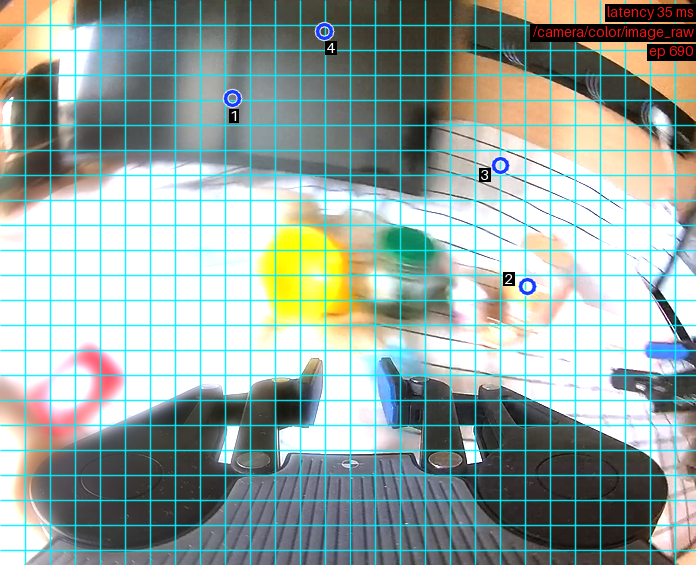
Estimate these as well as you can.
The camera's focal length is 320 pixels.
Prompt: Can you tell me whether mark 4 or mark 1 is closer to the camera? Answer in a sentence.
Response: Mark 4 is closest.

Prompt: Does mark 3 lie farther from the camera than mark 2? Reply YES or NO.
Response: YES

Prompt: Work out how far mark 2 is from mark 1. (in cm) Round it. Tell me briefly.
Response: roughly 44 centimeters

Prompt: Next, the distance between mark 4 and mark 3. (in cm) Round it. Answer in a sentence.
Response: It's about 34 centimeters.

